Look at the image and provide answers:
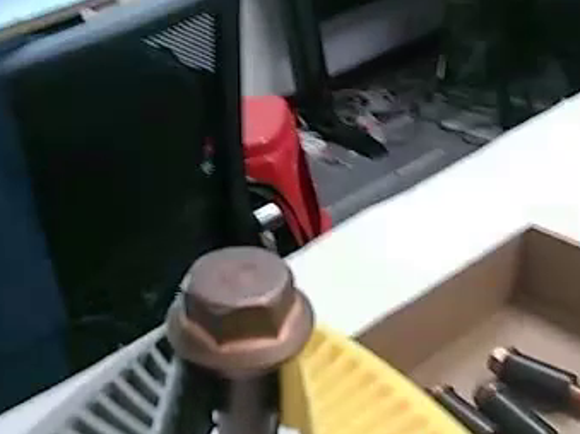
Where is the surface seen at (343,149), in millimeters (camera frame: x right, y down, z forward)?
(166, -211, 2400)

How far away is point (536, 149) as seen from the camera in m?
0.63

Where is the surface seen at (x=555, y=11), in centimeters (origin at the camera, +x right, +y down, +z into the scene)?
(56.9, -44.3, 165.2)

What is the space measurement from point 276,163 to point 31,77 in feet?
3.26

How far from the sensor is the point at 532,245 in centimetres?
45.9

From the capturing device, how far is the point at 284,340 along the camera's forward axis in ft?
0.38

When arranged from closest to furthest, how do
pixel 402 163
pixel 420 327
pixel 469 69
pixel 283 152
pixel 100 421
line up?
1. pixel 100 421
2. pixel 420 327
3. pixel 283 152
4. pixel 402 163
5. pixel 469 69

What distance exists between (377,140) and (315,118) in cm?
22.2

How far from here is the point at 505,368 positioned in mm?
412

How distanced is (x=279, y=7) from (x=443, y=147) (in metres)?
0.66

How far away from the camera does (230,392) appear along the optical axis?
11.9 centimetres

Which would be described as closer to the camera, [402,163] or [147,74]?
[147,74]

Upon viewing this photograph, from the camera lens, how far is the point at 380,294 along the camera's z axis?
0.51m

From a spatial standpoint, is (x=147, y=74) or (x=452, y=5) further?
(x=452, y=5)

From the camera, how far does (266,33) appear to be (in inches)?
93.24

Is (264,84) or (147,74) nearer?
(147,74)

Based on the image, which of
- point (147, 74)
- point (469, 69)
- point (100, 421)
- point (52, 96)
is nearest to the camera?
point (100, 421)

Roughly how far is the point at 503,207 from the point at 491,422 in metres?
0.23

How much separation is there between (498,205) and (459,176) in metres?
0.06

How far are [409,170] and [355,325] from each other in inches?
69.05

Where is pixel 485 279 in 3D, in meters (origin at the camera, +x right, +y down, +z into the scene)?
(0.113, 0.036, 0.452)

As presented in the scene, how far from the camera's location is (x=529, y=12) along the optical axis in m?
2.21

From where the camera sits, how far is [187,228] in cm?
82.2
